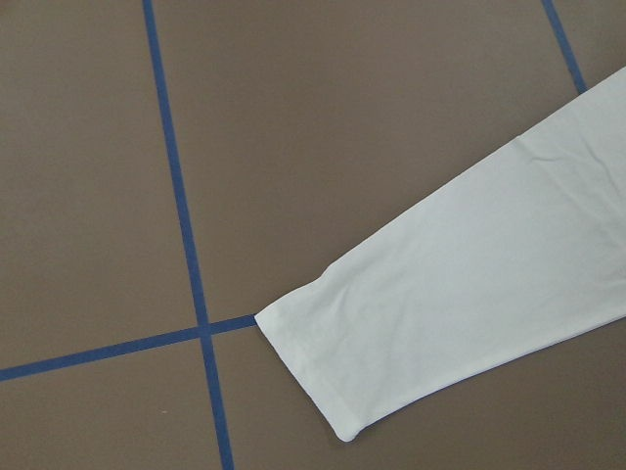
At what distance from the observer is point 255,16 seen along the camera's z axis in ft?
1.534

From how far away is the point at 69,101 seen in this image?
0.456 meters

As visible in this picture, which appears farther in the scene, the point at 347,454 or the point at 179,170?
the point at 179,170

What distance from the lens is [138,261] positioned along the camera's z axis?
417mm

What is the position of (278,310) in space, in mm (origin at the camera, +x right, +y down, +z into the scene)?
(-31, 64, 398)

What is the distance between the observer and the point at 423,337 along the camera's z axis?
391 mm

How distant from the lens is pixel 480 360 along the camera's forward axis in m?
0.385

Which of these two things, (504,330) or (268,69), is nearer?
(504,330)

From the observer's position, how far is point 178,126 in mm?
444

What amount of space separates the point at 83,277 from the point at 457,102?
0.387 m

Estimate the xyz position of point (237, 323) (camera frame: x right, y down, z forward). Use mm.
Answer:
(-67, 76, 401)

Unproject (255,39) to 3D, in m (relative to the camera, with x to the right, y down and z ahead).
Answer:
(-0.059, -0.201, 0.462)

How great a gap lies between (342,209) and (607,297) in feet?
0.795

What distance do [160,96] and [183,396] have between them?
0.936ft

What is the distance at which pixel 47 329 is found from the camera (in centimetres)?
40.8

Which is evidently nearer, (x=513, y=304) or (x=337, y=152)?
(x=513, y=304)

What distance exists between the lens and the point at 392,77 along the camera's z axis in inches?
17.57

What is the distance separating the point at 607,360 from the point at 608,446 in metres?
0.069

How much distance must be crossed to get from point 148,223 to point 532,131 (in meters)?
0.370

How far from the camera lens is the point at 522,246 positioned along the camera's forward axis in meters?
0.404

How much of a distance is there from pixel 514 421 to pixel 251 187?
305 mm
